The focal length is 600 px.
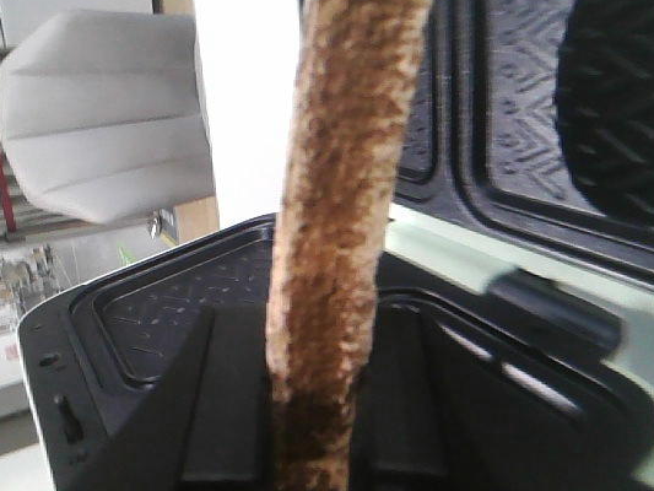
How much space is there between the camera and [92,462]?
7.5 cm

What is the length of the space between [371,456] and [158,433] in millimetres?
28

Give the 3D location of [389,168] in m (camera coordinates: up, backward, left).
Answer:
(0.011, -0.084, -0.009)

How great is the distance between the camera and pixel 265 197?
1.920ft

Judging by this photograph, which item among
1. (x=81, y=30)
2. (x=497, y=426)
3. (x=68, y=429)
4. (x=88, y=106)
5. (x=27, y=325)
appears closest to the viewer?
(x=497, y=426)

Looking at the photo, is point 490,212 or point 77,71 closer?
point 490,212

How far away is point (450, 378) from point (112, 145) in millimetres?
1480

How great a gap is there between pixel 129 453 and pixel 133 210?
137.6 cm

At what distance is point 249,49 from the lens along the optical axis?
1.805 ft

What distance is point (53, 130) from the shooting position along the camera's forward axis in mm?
1420

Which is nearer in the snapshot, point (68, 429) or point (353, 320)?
point (353, 320)

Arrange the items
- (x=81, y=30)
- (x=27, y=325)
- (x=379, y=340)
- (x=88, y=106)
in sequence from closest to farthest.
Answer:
(x=379, y=340) → (x=27, y=325) → (x=81, y=30) → (x=88, y=106)

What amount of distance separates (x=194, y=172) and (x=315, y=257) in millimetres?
1436

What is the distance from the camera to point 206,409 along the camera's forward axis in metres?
0.085

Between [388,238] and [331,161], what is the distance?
0.225 meters

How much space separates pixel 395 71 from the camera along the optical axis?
0.079 m

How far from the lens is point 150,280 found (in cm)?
31.3

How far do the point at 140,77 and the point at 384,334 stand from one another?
147.2 centimetres

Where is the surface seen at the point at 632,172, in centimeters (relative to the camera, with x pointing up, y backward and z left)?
(2.5, -20.5, -10.3)

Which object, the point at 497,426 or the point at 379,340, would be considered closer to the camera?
the point at 497,426

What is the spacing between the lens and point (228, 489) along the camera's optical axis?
0.075 metres

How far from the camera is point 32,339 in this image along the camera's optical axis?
10.78 inches

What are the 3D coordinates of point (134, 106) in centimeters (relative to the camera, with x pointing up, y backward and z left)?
(34.2, -145.7, 47.4)
